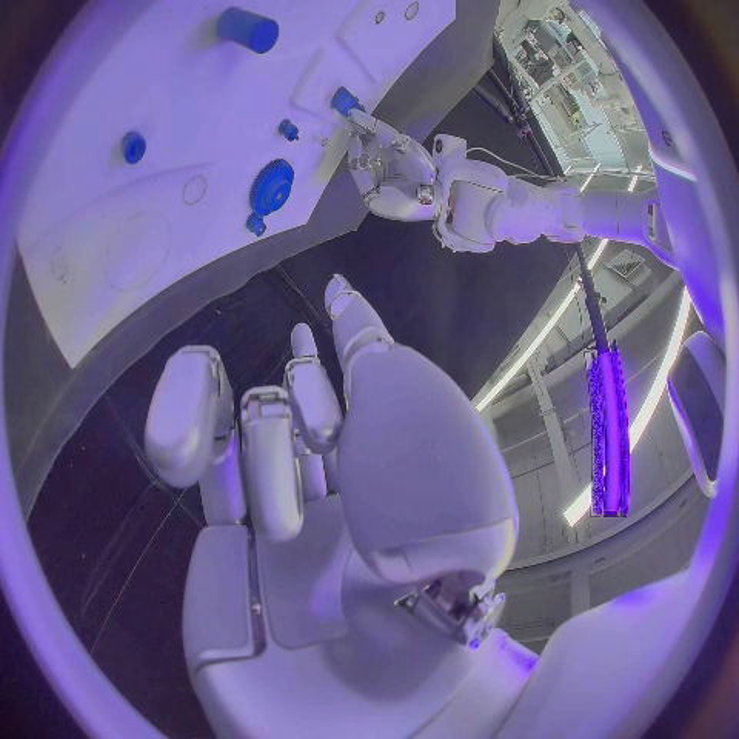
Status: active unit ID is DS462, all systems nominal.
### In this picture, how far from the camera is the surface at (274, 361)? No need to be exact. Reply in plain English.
The depth is 84cm.

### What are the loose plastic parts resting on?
A white tabletop.

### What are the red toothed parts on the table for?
The toothed parts are blue, not red; I can't tell their purpose.

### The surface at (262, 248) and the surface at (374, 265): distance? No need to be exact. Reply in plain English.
I get 76cm.

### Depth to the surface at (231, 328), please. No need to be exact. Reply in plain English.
It's roughly 72cm from the lens.

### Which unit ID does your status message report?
DS462

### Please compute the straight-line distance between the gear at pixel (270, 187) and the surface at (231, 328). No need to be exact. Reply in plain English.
approx 68cm

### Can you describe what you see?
A pale robotic hand fills the foreground, while another robotic hand reaches for a small blue part on a white table holding several other blue pieces, including a gear.

